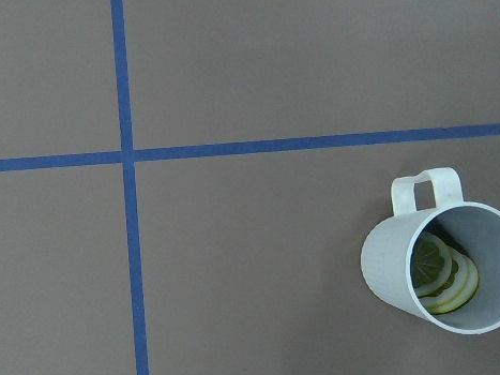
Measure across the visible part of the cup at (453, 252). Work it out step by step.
True size ~ 8.4 cm
Endpoints: (422, 319), (477, 202)
Size in the image = sqrt((477 - 422)**2 + (319 - 202)**2) = 129 px
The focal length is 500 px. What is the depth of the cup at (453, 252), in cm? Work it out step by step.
Depth = focal length * true size / size in the image = 500 * 8.4 / 129 = 32.6 cm
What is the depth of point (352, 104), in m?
0.417
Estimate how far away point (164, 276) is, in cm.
40.8
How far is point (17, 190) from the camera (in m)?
0.411
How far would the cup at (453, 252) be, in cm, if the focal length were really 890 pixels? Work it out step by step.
Depth = focal length * true size / size in the image = 890 * 8.4 / 129 = 58.0 cm
